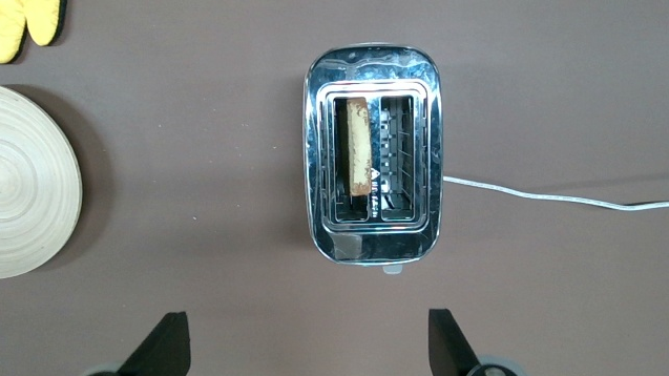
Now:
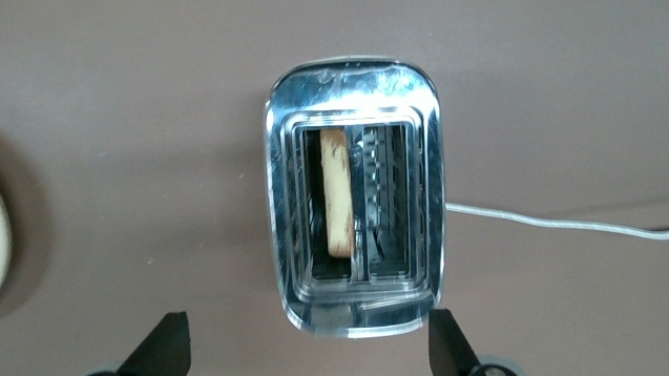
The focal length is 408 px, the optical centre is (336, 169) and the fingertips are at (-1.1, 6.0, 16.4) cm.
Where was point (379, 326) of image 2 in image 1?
[389, 258]
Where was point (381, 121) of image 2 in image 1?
[394, 94]
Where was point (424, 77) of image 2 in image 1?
[429, 60]
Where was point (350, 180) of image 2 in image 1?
[370, 135]
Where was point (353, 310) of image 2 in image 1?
[369, 241]
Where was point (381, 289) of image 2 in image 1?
[391, 226]
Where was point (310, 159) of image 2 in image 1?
[338, 123]
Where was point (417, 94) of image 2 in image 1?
[423, 72]
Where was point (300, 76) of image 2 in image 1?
[333, 56]
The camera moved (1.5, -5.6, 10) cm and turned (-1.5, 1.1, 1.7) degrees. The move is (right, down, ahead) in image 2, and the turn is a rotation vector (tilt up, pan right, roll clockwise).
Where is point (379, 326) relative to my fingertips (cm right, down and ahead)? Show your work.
Match in image 1: (389, 258)
Lens distortion: small
Without the rotation = (389, 258) rotated by (1.5, -1.1, -1.7) degrees = (383, 245)
Parallax in y = 245 - 326 = -81 px
Pixels from centre = 245 - 169 = 76 px
Depth = (focal length × move down - pixels from centre × move ahead) / parallax = (408 × (-5.6) - 76 × 10) / (-81) = (-2284.8 - 760) / (-81) = -3044.8 / (-81) = 37.6 cm
Right of the camera = (x - centre x) × depth / focal length = (379 - 336) × 37.6 / 408 = 4.0 cm
Down from the camera = (y - centre y) × depth / focal length = (326 - 169) × 37.6 / 408 = 14.5 cm
Offset = (right, down, depth) - fingertips = (4.0, 14.5, 37.6) - (-1.1, 6.0, 16.4) = (5.1, 8.5, 21.2) cm
Would the fingertips close on that exact spot? no
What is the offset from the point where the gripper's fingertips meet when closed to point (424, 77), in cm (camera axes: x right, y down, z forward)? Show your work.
Match in image 1: (429, 60)
Lens distortion: small
Without the rotation = (429, 60) rotated by (1.5, -1.1, -1.7) degrees = (418, 46)
Parallax in y = 46 - 77 = -31 px
Pixels from centre = 46 - 169 = -123 px
Depth = (focal length × move down - pixels from centre × move ahead) / parallax = (408 × (-5.6) - (-123) × 10) / (-31) = (-2284.8 - (-1230)) / (-31) = -1054.8 / (-31) = 34.0 cm
Right of the camera = (x - centre x) × depth / focal length = (424 - 336) × 34.0 / 408 = 7.3 cm
Down from the camera = (y - centre y) × depth / focal length = (77 - 169) × 34.0 / 408 = -7.7 cm
Offset = (right, down, depth) - fingertips = (7.3, -7.7, 34.0) - (-1.1, 6.0, 16.4) = (8.4, -13.7, 17.6) cm
Would the fingertips close on that exact spot? no
